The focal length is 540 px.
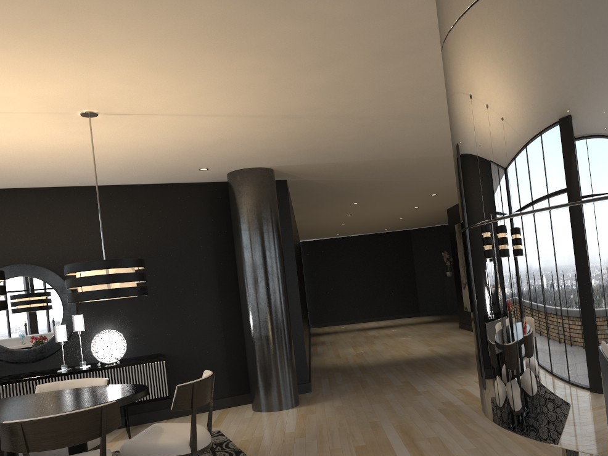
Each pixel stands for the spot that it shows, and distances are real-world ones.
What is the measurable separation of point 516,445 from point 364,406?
6.61 ft

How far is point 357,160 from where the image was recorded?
644 centimetres

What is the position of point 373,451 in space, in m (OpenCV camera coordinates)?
(0.55, 1.76, 4.16)

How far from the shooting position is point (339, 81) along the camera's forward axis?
388 centimetres

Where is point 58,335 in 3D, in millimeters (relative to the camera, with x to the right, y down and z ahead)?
(-2518, 1107, 5521)

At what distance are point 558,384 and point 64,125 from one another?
388 centimetres

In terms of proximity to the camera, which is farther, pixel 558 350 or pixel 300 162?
pixel 300 162

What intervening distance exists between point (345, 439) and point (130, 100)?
3.18 m

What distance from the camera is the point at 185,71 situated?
3.42 meters

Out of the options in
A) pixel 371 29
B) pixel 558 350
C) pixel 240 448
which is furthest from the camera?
pixel 240 448

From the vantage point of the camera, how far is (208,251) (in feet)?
21.5

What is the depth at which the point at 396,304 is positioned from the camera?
55.1ft

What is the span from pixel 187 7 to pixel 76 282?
1914mm

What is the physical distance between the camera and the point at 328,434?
188 inches

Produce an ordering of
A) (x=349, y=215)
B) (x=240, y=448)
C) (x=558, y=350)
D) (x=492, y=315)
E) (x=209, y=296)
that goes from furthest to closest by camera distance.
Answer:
(x=349, y=215), (x=209, y=296), (x=240, y=448), (x=492, y=315), (x=558, y=350)

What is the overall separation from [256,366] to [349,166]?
264 cm

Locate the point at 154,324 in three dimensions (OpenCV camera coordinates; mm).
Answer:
(-1724, 1108, 6205)

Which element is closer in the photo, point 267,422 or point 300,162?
point 267,422

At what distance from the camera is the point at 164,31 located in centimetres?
290

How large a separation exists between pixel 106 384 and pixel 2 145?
208 cm

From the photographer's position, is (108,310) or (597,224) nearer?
(597,224)

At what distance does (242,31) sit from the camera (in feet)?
9.84

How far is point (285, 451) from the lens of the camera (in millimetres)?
4385
